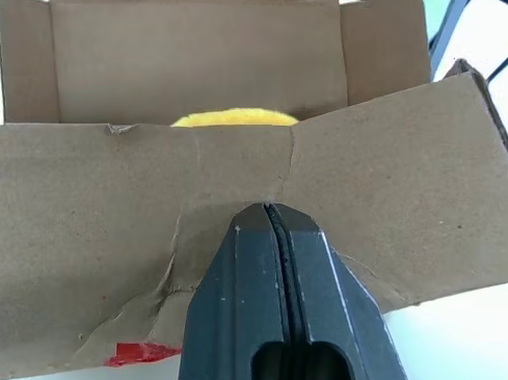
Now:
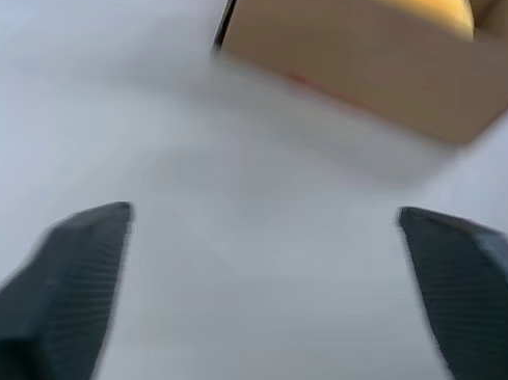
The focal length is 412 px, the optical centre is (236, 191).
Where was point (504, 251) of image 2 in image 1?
on the gripper
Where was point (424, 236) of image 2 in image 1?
on the gripper
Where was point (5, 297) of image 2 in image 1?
on the gripper
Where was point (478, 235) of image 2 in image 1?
on the gripper
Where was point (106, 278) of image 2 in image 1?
on the gripper
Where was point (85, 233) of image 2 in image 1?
on the gripper
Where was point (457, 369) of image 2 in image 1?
on the gripper
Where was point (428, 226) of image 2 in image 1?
on the gripper
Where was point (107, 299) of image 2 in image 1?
on the gripper
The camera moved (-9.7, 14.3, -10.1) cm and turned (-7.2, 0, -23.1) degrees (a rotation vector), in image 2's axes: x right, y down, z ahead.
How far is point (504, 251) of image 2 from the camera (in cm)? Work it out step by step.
Same point in image 1: it moves with the camera, so can't triangulate
Estimated depth ≈ 6.9 cm
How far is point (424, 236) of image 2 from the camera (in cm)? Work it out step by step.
Same point in image 1: it moves with the camera, so can't triangulate
Estimated depth ≈ 9.0 cm
